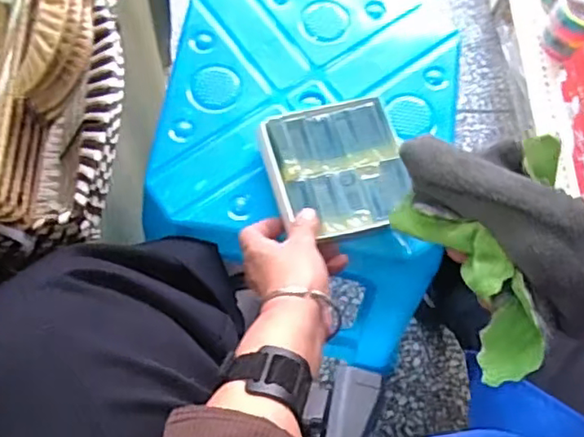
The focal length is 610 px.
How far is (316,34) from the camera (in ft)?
2.084

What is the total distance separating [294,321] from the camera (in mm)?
407

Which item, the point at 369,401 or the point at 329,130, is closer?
the point at 369,401

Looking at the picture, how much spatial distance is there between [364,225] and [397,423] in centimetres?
54.4

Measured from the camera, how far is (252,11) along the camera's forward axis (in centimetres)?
63.9

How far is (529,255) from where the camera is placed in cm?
33.5

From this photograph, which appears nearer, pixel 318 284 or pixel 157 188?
pixel 318 284

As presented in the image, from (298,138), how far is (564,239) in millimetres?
270

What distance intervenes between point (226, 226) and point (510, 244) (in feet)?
0.914

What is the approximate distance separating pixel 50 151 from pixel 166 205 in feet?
0.373

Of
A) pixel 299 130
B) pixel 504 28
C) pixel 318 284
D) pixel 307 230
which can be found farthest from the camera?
pixel 504 28

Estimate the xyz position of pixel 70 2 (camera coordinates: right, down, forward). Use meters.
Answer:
(-0.134, -0.131, 0.373)

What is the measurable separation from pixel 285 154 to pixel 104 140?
0.151 meters

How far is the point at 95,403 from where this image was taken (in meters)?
0.337

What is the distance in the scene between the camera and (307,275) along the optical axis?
0.432 meters

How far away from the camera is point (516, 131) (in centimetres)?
117.0

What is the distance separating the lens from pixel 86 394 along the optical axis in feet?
1.102

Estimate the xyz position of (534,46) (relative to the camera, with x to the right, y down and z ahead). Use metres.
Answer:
(0.420, -0.299, 1.062)

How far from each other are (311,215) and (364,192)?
0.055m

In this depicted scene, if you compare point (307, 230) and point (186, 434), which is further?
point (307, 230)

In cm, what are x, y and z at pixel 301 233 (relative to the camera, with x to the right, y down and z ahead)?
(0.7, 1.2, 48.2)

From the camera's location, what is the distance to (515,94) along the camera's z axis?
1.189m

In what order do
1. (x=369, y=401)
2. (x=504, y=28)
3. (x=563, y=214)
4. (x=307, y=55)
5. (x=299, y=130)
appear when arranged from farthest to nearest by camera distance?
(x=504, y=28) → (x=307, y=55) → (x=299, y=130) → (x=369, y=401) → (x=563, y=214)
